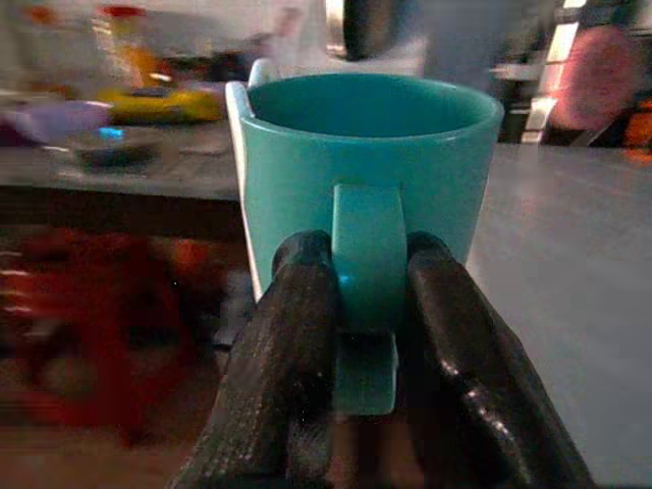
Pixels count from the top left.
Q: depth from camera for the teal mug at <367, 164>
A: Roughly 9.1 cm.
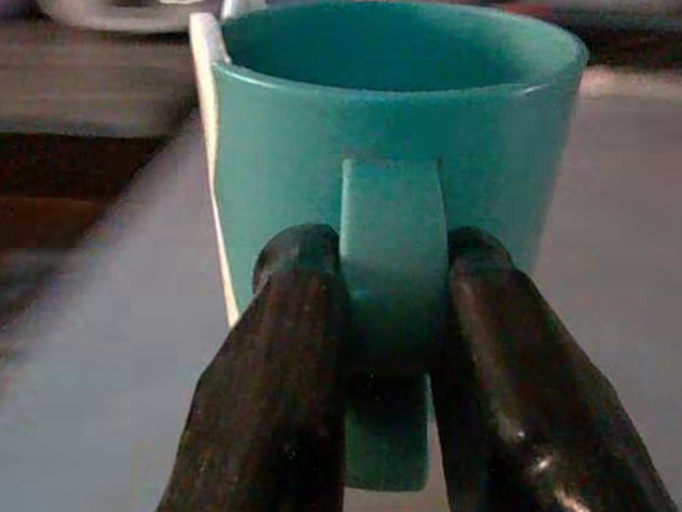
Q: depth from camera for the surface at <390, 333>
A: Roughly 7.9 cm.
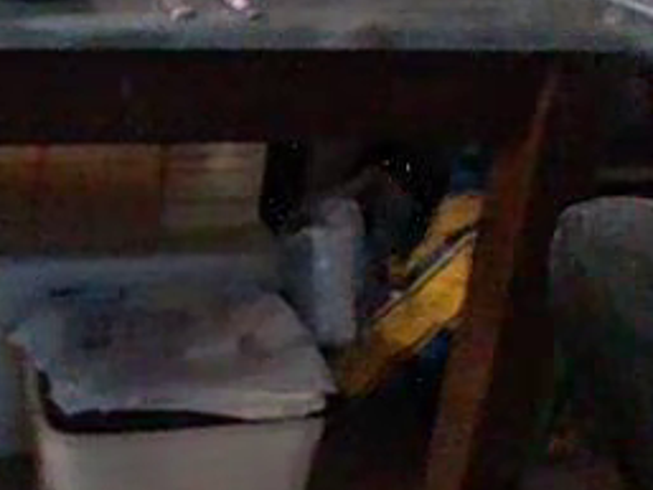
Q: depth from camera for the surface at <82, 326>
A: Roughly 116.3 cm.
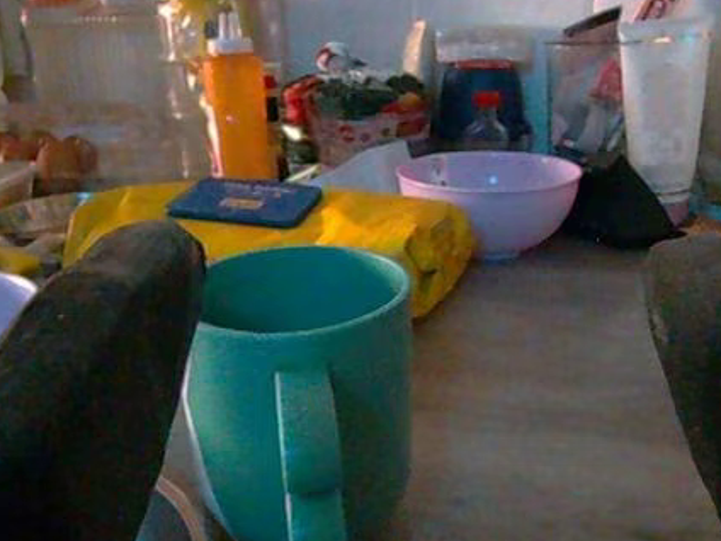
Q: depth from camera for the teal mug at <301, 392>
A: Roughly 20.0 cm.
